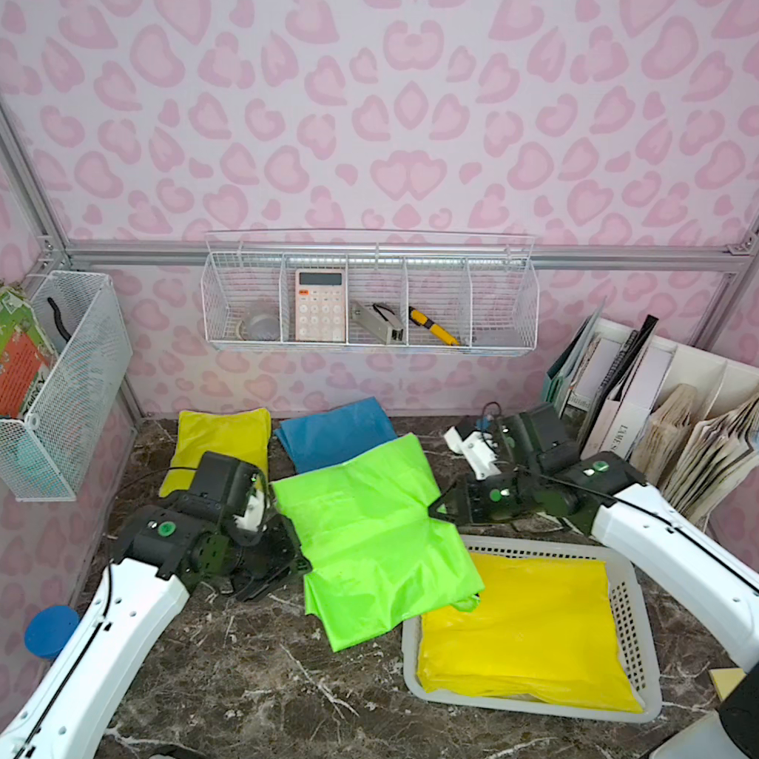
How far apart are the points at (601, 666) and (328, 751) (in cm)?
41.1
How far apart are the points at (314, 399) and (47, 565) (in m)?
0.611
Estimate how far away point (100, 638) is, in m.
0.444
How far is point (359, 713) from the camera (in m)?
0.835
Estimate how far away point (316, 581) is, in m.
0.729
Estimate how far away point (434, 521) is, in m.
0.771
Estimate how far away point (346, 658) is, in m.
0.887
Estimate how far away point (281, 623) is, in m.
0.929
